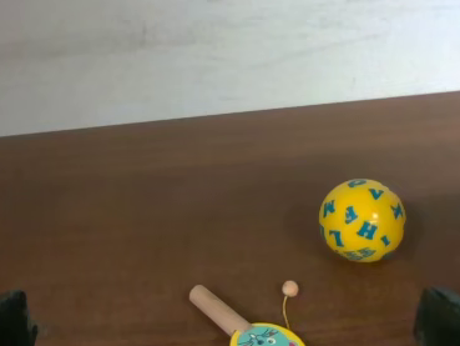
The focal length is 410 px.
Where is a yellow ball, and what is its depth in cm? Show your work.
Position in the image: (360, 215)
Edges: (319, 213), (403, 227)
Apparent span = √((403 - 319)² + (227 - 213)²) = 85 px
True span ≈ 6.6 cm
Depth = focal length · true span / apparent span = 410 · 6.6 / 85 = 31.8 cm
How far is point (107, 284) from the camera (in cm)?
35.5
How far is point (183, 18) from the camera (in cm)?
58.1
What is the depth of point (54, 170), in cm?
54.9
